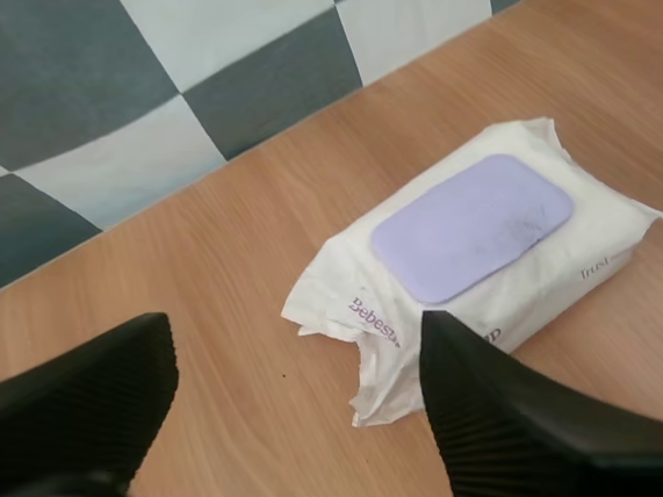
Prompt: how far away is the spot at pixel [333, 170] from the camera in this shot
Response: Around 405 mm.

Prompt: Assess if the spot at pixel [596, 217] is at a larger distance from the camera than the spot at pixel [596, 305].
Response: No.

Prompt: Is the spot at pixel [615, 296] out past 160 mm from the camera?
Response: Yes.

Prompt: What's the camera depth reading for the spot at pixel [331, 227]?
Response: Around 375 mm.

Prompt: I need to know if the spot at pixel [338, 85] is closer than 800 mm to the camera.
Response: Yes.

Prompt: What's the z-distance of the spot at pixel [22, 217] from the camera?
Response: Around 405 mm.

